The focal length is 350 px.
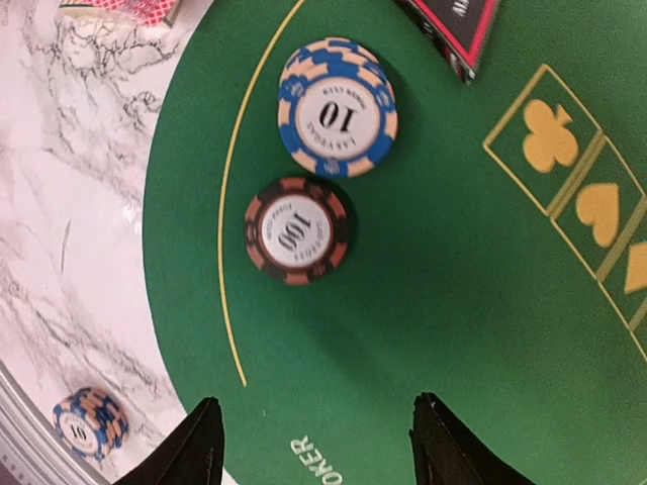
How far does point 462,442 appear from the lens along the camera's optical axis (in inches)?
2.57

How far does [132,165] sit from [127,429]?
145 mm

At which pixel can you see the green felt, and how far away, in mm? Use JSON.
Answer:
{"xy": [456, 303], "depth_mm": 136}

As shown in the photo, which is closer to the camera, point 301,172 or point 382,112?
point 382,112

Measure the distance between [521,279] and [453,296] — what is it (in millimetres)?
33

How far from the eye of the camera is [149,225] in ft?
0.46

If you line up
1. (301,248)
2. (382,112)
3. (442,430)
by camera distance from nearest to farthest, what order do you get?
1. (442,430)
2. (382,112)
3. (301,248)

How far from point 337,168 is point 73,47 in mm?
158

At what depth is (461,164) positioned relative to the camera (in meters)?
0.13

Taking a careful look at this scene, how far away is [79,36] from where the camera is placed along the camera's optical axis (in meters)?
0.13

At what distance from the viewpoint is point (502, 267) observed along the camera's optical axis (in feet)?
0.43

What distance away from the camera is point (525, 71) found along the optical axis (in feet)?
0.40

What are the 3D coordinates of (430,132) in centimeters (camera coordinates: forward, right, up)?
(12.8, 4.5, 4.2)

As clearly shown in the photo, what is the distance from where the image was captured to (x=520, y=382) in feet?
0.45

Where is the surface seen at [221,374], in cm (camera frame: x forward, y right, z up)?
(14.6, -4.3, -6.1)

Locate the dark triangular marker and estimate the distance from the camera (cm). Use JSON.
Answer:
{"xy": [456, 30], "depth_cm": 11.2}

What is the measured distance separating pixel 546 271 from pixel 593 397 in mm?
91

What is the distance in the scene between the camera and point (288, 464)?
0.15 meters
